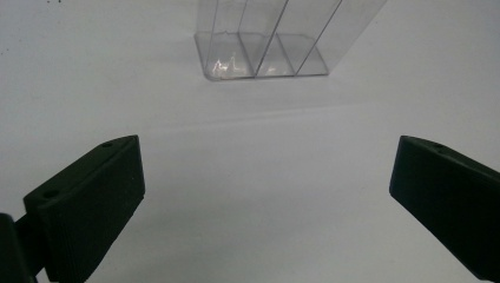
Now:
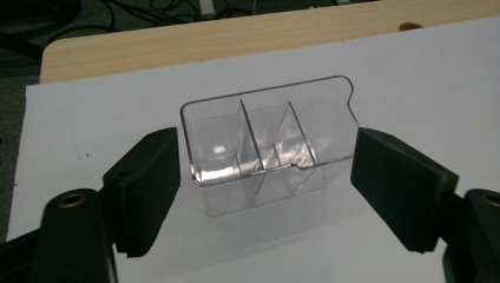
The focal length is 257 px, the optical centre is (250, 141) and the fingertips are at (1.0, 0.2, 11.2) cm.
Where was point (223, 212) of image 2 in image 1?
[223, 77]
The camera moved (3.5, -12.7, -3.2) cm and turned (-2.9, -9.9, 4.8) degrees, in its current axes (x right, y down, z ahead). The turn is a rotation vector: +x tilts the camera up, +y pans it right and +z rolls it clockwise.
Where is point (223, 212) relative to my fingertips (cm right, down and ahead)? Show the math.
Match in image 1: (223, 77)
Lens distortion: small
Without the rotation = (223, 77) rotated by (2.9, 9.9, -4.8) degrees = (262, 64)
Shift in y = 64 − 212 = -148 px
Pixels from centre = 64 − 141 = -77 px
Depth = (focal length × move down − pixels from centre × move ahead) / shift = (257 × (-12.7) − (-77) × (-3.2)) / (-148) = (-3263.9 − 246.4) / (-148) = -3510.3 / (-148) = 23.7 cm
Right of the camera = (x − centre x) × depth / focal length = (223 − 250) × 23.7 / 257 = -2.5 cm
Down from the camera = (y − centre y) × depth / focal length = (212 − 141) × 23.7 / 257 = 6.5 cm
Offset = (right, down, depth) − fingertips = (-2.5, 6.5, 23.7) − (1.0, 0.2, 11.2) = (-3.5, 6.3, 12.5) cm
Between the fingers? no
